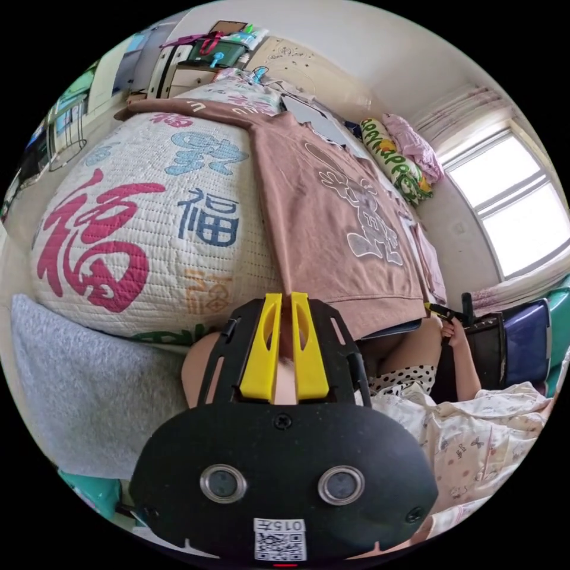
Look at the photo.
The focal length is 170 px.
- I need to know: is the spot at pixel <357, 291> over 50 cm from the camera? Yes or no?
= No
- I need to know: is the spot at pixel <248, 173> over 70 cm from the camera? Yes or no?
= No
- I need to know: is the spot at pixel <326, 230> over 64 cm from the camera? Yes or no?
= No
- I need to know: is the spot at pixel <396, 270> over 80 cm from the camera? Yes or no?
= No
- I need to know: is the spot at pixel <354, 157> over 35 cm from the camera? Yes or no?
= Yes
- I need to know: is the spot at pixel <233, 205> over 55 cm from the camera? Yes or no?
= No
